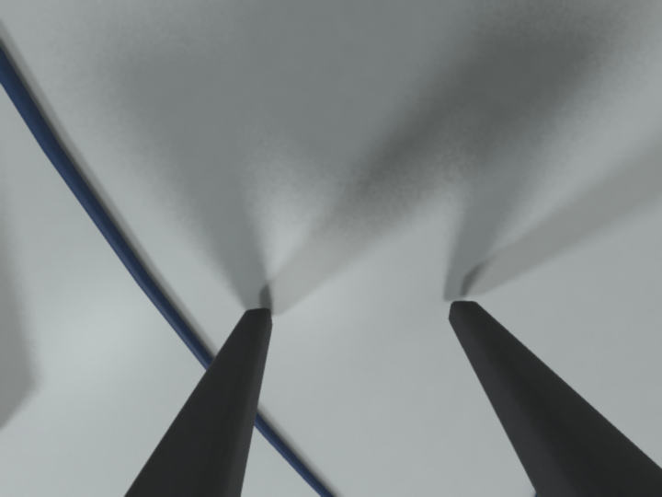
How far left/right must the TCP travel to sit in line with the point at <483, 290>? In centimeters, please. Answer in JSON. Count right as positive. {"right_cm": 4}
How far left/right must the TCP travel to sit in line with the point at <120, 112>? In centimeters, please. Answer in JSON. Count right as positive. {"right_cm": -6}
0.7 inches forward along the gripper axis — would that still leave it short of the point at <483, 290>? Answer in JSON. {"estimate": false}
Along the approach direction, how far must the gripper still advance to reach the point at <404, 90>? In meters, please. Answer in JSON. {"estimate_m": 0.01}
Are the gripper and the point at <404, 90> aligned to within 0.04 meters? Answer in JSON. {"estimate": false}
